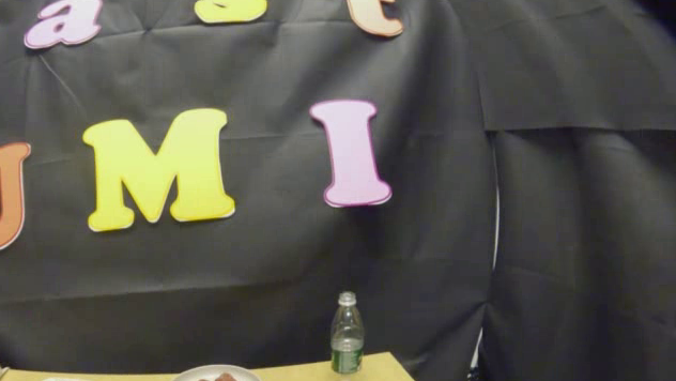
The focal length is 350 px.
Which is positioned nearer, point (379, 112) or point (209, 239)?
point (209, 239)

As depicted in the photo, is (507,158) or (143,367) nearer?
(143,367)

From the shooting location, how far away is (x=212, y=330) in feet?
2.240

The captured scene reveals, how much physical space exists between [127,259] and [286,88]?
0.612 meters

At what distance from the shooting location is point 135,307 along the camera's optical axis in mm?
630

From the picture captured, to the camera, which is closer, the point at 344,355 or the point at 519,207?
the point at 344,355

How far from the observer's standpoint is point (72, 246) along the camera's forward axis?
0.601 metres

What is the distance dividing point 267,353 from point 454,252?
58.4 cm

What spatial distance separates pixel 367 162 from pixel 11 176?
88.6cm

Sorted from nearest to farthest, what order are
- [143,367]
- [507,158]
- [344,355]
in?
[344,355], [143,367], [507,158]

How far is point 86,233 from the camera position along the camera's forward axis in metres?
0.620

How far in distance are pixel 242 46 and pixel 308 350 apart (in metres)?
0.908

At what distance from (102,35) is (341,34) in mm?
656

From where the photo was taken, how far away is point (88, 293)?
59.4cm

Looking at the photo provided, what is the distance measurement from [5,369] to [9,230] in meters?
0.416

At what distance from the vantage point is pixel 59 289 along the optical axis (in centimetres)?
56.7

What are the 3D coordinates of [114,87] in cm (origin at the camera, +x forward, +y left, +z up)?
(69.6, 51.7, 33.6)

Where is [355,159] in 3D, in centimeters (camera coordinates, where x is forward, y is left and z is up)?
(84.5, -4.5, 8.6)

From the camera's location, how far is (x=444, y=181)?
0.920 meters

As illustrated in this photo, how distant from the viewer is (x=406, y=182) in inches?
34.97

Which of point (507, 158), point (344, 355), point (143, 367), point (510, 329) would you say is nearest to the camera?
point (344, 355)

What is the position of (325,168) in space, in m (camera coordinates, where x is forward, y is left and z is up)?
(0.823, 0.027, 0.060)

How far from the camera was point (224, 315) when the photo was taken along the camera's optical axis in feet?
2.285
